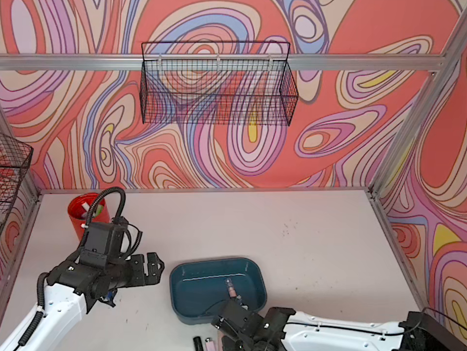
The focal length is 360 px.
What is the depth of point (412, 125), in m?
1.05
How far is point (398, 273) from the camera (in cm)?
102.6
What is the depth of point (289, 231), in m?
1.12
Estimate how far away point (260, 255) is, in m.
1.06
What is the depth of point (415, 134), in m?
1.06
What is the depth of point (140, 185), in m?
1.25
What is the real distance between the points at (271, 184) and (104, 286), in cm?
81.9
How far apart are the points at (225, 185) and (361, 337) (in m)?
0.82
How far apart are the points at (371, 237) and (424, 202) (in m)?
0.17
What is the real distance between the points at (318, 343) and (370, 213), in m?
0.79
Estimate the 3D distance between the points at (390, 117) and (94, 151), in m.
0.91
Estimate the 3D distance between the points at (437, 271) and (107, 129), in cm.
102.0
